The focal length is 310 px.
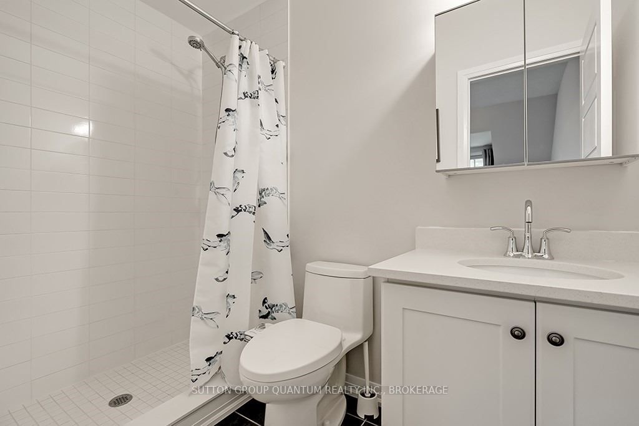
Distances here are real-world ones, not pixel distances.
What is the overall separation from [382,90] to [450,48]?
36cm

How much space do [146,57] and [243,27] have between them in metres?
0.70

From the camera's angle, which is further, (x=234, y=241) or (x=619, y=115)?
(x=234, y=241)

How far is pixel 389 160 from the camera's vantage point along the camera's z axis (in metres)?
1.55

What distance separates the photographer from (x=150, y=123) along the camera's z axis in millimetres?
2139

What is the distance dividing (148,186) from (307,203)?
1144 millimetres

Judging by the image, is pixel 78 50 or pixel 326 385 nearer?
pixel 326 385

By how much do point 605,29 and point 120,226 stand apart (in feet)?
8.24

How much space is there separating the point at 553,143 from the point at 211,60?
2337mm

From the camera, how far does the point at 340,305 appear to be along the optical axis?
58.3 inches

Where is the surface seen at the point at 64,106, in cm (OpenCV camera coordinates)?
(-142, -59, 172)

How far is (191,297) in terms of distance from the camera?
2.39 m

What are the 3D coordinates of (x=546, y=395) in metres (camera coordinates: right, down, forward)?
(0.58, 0.46, 0.78)

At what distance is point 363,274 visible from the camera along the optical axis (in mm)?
1474

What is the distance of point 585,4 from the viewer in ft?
3.46

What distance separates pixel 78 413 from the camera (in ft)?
4.84

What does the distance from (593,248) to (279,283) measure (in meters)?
1.36

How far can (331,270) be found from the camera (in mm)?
1526

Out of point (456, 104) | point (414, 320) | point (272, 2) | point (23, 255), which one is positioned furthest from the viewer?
point (272, 2)

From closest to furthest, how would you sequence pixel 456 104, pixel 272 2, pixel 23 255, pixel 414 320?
pixel 414 320
pixel 456 104
pixel 23 255
pixel 272 2

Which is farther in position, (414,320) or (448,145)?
(448,145)

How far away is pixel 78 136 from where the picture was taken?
1.77 meters

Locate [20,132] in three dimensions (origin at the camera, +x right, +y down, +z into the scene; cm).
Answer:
(-151, -41, 156)
